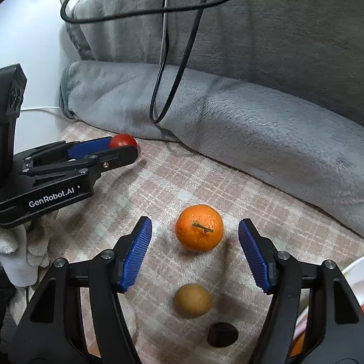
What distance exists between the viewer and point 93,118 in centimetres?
22.1

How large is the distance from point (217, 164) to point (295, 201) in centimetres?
8.6

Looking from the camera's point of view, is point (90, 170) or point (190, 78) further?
point (190, 78)

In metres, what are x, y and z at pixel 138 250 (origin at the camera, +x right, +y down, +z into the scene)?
(-0.025, 0.039, 0.090)

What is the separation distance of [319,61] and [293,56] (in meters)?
0.022

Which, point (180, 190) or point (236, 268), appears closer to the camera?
point (236, 268)

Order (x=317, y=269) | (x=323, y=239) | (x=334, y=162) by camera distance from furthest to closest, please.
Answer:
(x=323, y=239), (x=334, y=162), (x=317, y=269)

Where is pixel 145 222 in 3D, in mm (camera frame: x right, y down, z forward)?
(-25, 27, 112)

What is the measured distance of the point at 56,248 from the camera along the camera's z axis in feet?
0.505

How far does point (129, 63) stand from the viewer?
183 mm

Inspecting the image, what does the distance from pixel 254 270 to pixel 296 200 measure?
0.095m

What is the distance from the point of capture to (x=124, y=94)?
0.608 feet

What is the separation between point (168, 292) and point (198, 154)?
13.5 cm

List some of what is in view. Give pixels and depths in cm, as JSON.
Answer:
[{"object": "mandarin", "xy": [199, 231], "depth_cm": 11.3}]

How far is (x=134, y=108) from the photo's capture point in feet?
0.584

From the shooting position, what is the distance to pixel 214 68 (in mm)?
139

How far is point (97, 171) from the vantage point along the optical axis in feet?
0.419

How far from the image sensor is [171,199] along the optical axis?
0.525 feet
